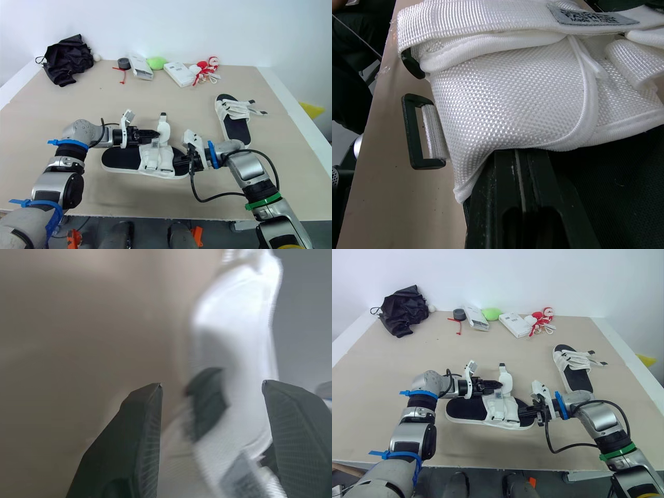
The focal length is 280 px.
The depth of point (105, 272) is 11.1 centimeters.
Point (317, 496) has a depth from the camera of 6.0 centimeters.
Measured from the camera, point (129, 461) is 6.3 centimeters away.
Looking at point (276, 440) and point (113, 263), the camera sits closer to point (276, 440).
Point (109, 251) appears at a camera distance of 11.5 centimeters.
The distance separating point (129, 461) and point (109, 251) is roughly 8.8 centimeters.
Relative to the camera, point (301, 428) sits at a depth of 6.8 centimeters.
